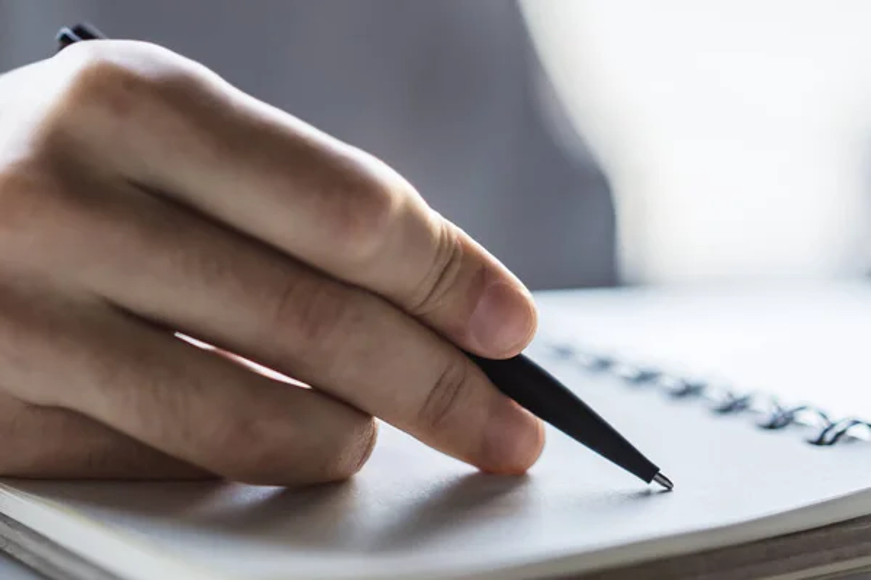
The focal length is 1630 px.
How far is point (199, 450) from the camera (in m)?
0.268
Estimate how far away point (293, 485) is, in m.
0.272
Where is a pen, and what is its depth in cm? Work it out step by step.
Location: (523, 377)
Endpoints: (61, 29), (671, 486)
Size in the image = √((671 - 61)² + (486 - 29)²) = 762 px
Real size ≈ 13.2 cm
Distance from the camera = focal length · real size / size in the image = 1630 · 13.2 / 762 = 28.2 cm
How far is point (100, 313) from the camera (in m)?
0.269
